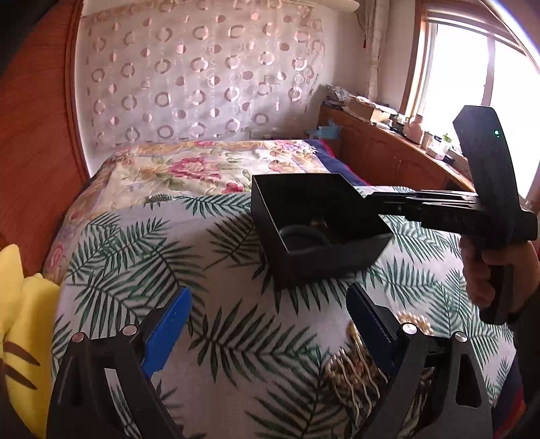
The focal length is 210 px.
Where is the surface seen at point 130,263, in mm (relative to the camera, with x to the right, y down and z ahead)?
(-158, 39, 195)

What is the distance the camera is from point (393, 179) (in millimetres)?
1324

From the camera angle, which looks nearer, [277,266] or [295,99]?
[277,266]

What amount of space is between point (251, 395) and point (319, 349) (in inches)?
2.80

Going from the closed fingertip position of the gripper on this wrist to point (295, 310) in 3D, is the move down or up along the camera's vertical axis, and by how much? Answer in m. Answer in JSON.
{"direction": "down", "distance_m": 0.041}

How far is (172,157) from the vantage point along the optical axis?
1029 millimetres

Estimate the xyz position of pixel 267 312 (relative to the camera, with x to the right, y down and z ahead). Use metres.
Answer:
(-0.002, 0.075, 0.180)

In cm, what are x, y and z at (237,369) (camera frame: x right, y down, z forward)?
(-2.6, 11.2, 13.7)

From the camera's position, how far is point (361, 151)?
5.109 ft

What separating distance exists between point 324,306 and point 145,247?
0.690 feet

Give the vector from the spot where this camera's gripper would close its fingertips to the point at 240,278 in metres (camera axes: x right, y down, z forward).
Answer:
(-0.029, 0.014, 0.074)

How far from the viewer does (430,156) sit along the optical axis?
1026mm

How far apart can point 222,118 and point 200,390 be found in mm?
2028

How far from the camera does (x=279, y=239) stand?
17.2cm

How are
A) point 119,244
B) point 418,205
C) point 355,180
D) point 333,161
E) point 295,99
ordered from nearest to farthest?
point 418,205, point 119,244, point 355,180, point 333,161, point 295,99

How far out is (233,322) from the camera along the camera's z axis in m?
0.168

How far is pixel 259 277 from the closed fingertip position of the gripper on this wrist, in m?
0.078

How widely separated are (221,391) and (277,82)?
6.992 feet

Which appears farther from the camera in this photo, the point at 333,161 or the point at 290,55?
the point at 290,55

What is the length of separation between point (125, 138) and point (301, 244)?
2.051 meters

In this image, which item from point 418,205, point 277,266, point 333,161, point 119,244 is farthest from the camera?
point 333,161

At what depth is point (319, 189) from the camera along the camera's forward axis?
0.910ft

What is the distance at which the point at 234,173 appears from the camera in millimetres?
942

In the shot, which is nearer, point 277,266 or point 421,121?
point 277,266

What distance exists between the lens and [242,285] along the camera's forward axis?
7.79 inches

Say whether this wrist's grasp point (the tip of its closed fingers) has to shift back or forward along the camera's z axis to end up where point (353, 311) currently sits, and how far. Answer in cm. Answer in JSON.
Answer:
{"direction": "back", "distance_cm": 3.1}

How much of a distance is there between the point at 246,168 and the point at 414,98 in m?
1.749
